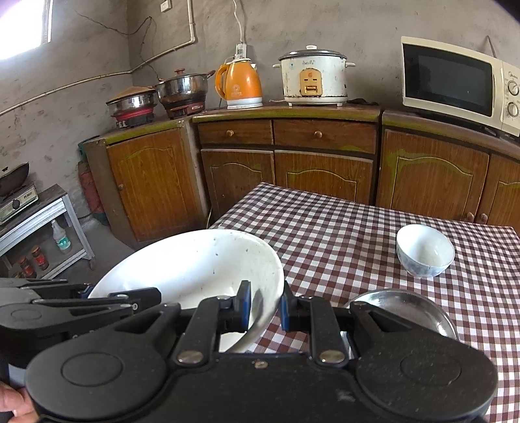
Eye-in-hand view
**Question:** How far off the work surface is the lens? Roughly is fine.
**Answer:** roughly 0.33 m

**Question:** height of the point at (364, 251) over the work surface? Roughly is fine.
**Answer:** roughly 0.00 m

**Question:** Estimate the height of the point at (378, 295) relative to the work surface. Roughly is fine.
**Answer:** roughly 0.03 m

